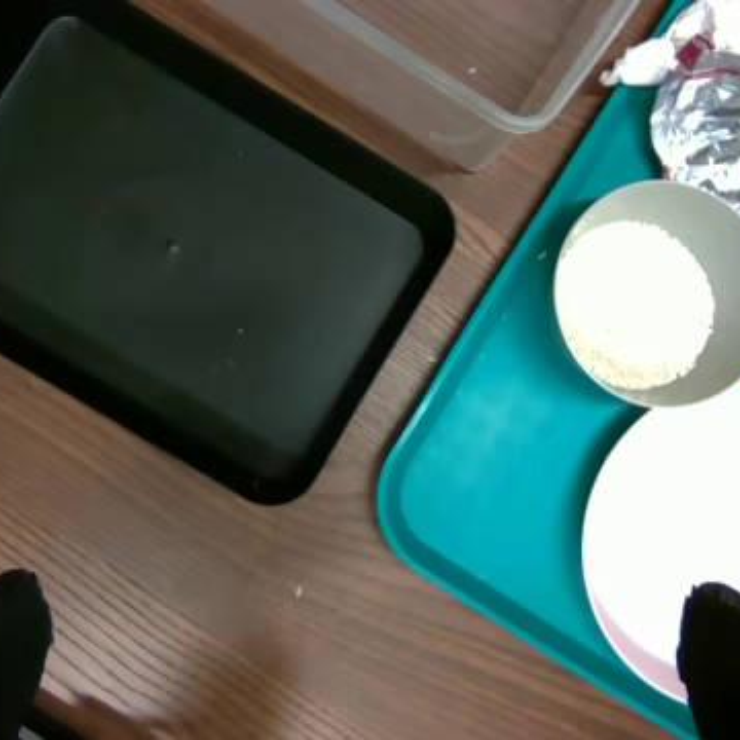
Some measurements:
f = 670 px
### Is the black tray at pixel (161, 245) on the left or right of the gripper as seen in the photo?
left

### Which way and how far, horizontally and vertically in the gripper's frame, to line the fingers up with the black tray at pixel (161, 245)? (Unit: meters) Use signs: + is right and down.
-0.114, 0.029

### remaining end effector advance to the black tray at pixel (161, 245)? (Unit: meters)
0.295

